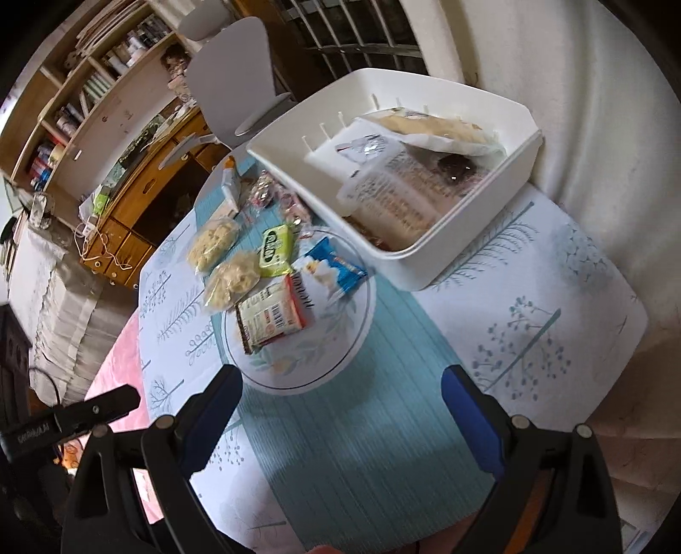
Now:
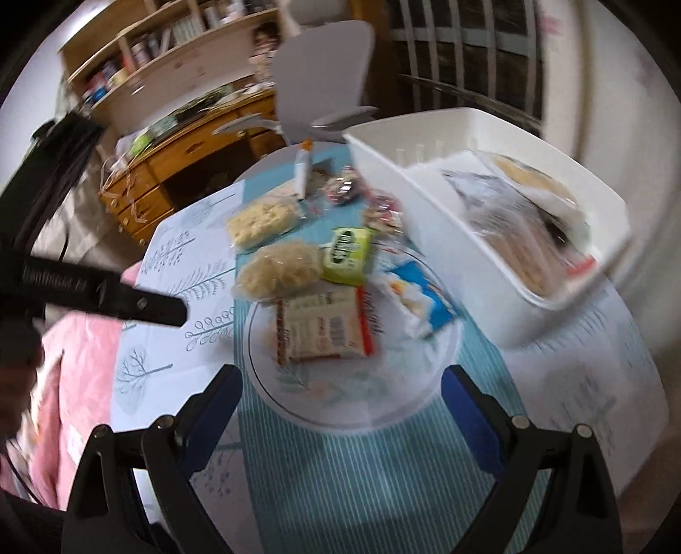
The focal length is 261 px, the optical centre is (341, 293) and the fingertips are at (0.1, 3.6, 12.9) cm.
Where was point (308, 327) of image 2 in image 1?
[258, 319]
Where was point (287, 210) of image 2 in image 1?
[227, 229]
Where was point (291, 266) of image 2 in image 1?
[234, 277]
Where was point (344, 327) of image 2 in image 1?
[282, 311]
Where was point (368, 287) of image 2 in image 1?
[295, 273]
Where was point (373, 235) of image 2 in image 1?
[292, 227]
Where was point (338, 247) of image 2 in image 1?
[267, 248]
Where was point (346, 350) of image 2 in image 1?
[287, 328]
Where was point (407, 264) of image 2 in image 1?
[320, 244]
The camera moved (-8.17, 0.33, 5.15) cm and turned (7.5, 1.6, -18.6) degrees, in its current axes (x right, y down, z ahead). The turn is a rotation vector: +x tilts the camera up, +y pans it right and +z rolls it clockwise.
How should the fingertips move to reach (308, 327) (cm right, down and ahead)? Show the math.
In image 1: (258, 319)
Lens distortion: small
With the camera's turn undone = (258, 319) rotated by (-7.5, -1.6, 18.6) degrees = (239, 324)
Shift in x = 239 - 308 = -69 px
Pixels from centre = 239 - 341 = -102 px
Depth = (focal length * move right - pixels from centre * move ahead) / shift = (261 * (-8.17) - (-102) * 5.15) / (-69) = (-2132.37 - (-525.3)) / (-69) = -1607.07 / (-69) = 23.3 cm
Right of the camera = (x - centre x) * depth / focal length = (308 - 341) * 23.3 / 261 = -2.9 cm
Down from the camera = (y - centre y) * depth / focal length = (327 - 293) * 23.3 / 261 = 3.0 cm
From the fingertips = (right, down, depth) - fingertips = (-2.9, 3.0, 23.3) - (0.1, 3.6, 12.9) = (-3.0, -0.6, 10.4) cm
Would the fingertips close on that exact spot? no
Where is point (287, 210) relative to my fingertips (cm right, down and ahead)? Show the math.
In image 1: (227, 229)
Lens distortion: too large to triangulate
Estimated depth ≈ 31.4 cm
Right of the camera ≈ -6.8 cm
Down from the camera ≈ -10.5 cm
From the fingertips = (right, down, depth) - fingertips = (-6.8, -10.5, 31.4) - (0.1, 3.6, 12.9) = (-6.9, -14.1, 18.5) cm
Would the fingertips close on that exact spot? no
